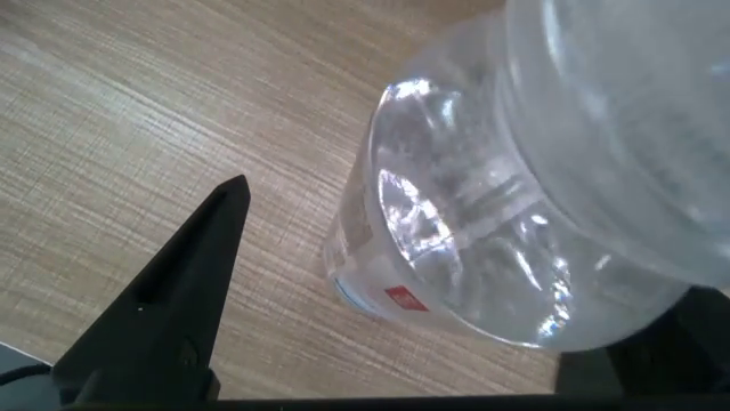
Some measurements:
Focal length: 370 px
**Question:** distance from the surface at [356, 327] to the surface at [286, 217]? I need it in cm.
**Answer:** 7.2 cm

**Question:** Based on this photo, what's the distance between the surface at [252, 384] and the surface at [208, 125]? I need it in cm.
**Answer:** 14.5 cm

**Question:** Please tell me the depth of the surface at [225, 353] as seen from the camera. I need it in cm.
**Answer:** 18.9 cm

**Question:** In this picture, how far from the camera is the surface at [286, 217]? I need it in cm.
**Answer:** 21.1 cm

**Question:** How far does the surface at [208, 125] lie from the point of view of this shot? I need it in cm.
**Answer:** 21.7 cm

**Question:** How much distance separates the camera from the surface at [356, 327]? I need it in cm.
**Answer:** 20.2 cm

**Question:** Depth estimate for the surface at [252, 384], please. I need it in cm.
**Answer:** 18.8 cm

